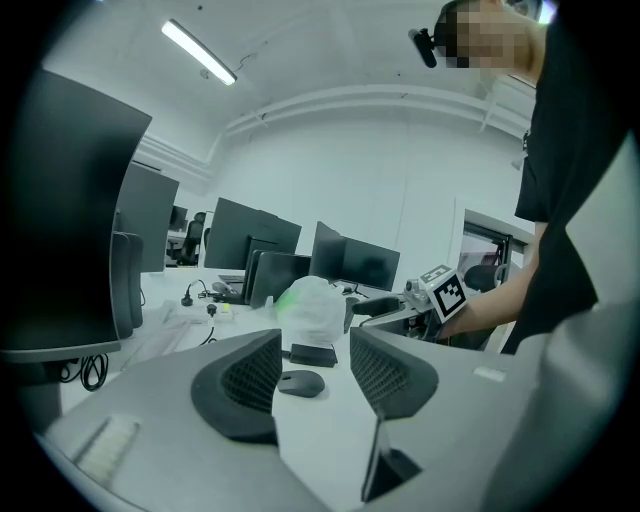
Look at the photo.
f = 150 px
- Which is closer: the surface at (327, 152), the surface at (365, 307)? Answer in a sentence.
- The surface at (365, 307) is closer to the camera.
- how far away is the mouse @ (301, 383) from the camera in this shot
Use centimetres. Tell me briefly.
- 26.4 cm, roughly.
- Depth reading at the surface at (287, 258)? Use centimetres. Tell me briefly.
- About 67.1 cm.
